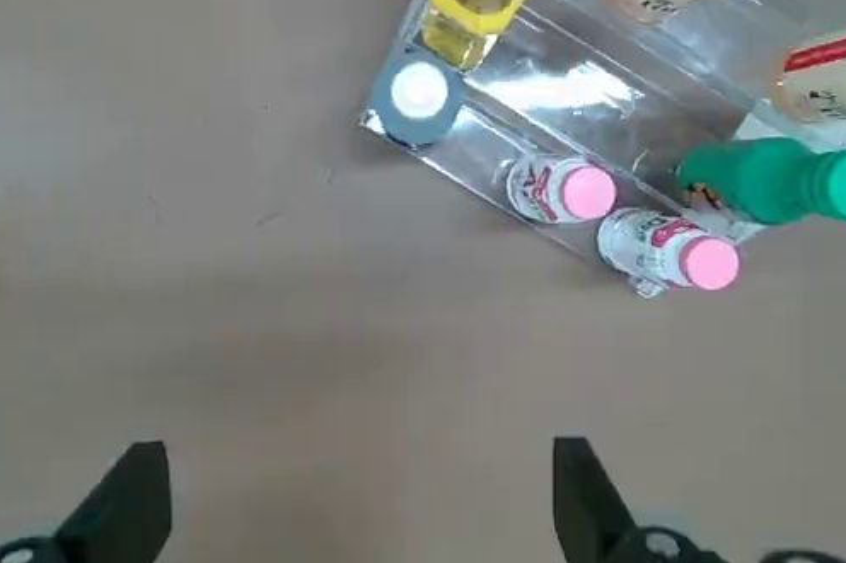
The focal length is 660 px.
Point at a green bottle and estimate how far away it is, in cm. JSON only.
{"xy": [759, 179], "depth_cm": 46.6}
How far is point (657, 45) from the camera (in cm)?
49.4
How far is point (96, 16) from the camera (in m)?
0.674
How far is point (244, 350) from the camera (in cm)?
69.9
